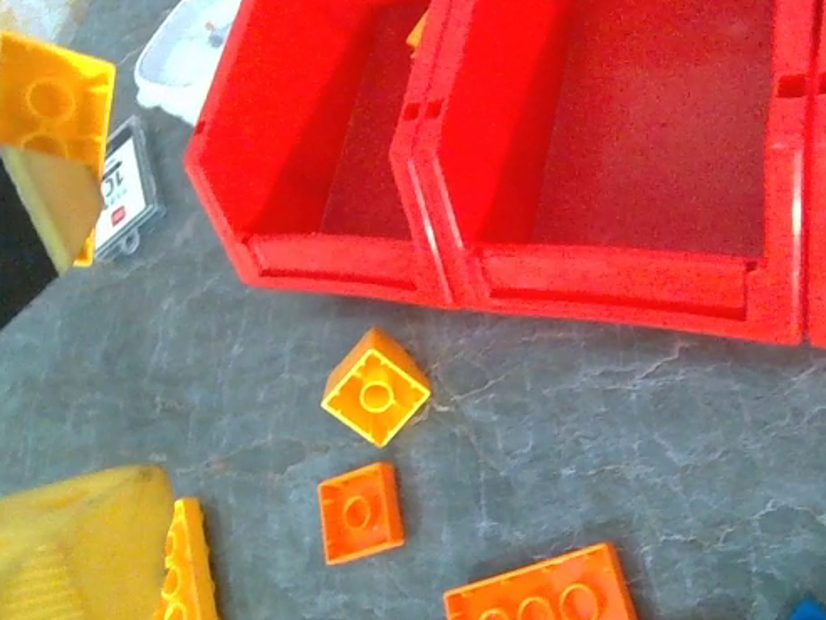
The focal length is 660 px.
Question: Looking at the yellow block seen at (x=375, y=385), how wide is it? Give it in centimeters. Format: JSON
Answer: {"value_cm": 3.7}

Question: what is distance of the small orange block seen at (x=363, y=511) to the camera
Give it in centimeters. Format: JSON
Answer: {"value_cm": 26.5}

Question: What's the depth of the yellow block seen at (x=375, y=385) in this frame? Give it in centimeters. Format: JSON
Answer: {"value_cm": 27.7}

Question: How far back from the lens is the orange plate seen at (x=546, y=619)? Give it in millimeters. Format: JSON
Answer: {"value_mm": 219}

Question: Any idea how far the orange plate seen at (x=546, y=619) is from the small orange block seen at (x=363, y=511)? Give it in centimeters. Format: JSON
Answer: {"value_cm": 8.7}

